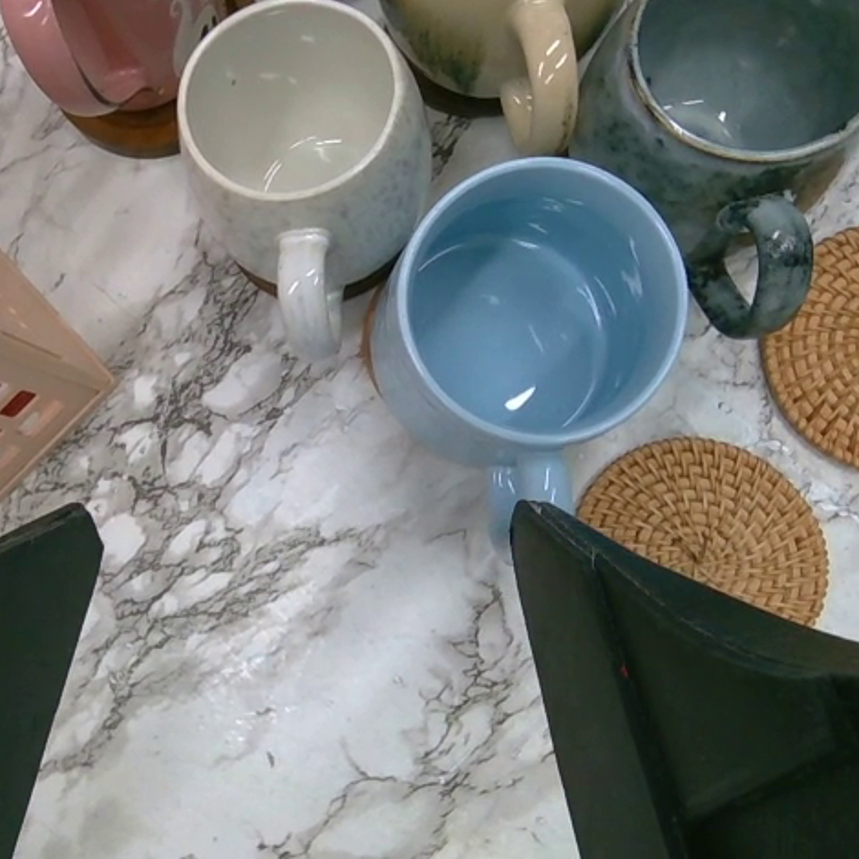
| the tan cup at pixel (507, 41) sideways correction (centimetres; count right as positive) | 7.0 |
| the blue cup at pixel (532, 315) depth along approach from the gripper tips (centimetres) | 14.7 |
| gripper advance needed to reach the tan cup at pixel (507, 41) (centimetres) | 19.1 |
| the white cup at pixel (300, 110) distance from viewpoint (centimetres) | 30.8 |
| the woven coaster at pixel (702, 507) forward separation from the gripper tips along the gripper's pointing direction (centimetres) | 7.8 |
